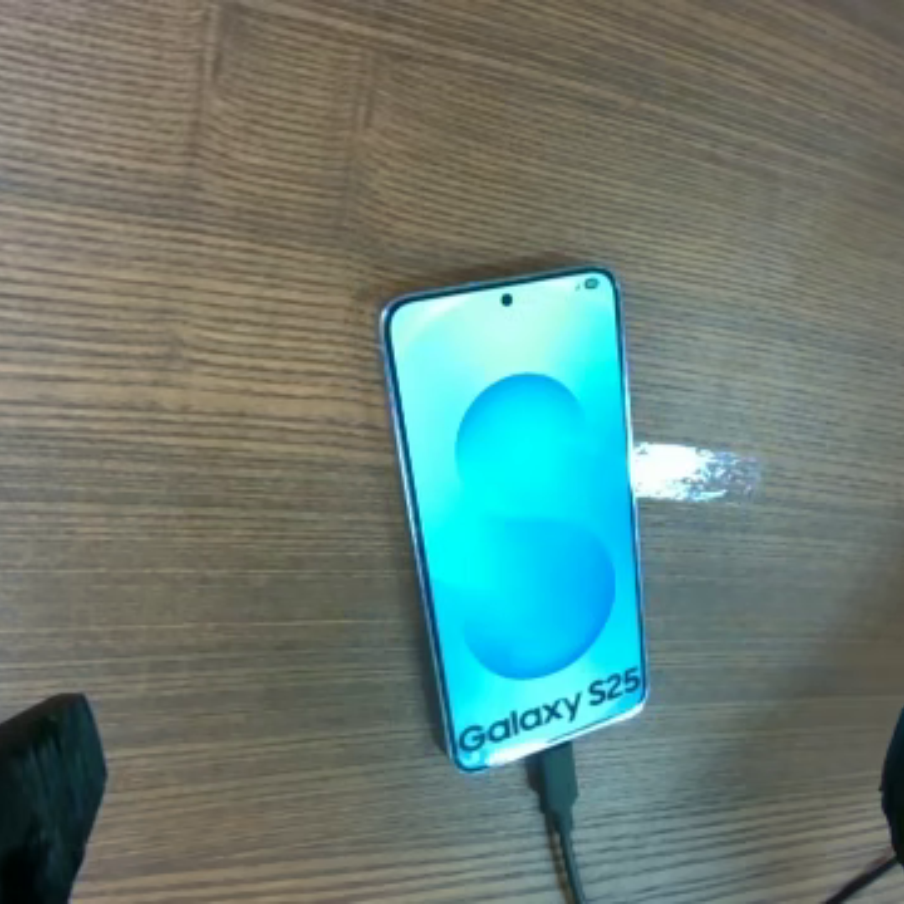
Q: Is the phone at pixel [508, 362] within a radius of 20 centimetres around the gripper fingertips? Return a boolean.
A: True
